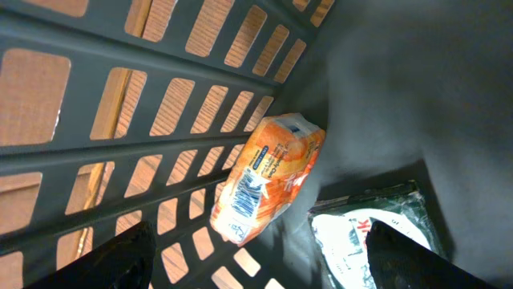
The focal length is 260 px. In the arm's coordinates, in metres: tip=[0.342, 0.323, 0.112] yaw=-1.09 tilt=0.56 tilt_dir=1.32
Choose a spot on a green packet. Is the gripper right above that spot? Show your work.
Green packet: at (342, 216)
Where the gripper would land: (313, 183)
Error right in the image ~ 0.022 m
Error up in the image ~ -0.012 m
Image right, in the arm's axes = (cos(yaw), sin(yaw)) = (cos(-1.09), sin(-1.09)) = (0.462, -0.887)
Image up, in the arm's axes = (-sin(yaw), cos(yaw)) = (0.887, 0.462)
Move = error right * image right + error up * image up = 0.022 * (0.462, -0.887) + (-0.012) * (0.887, 0.462) = (0.000, -0.025) m
Target = tip + move = (0.342, 0.323) + (0.000, -0.025) = (0.342, 0.298) m
Length of the move = sqrt(0.000**2 + (-0.025)**2) = 0.025 m
Lined up (within 0.02 m)? 0.025 >= 0.02, so no
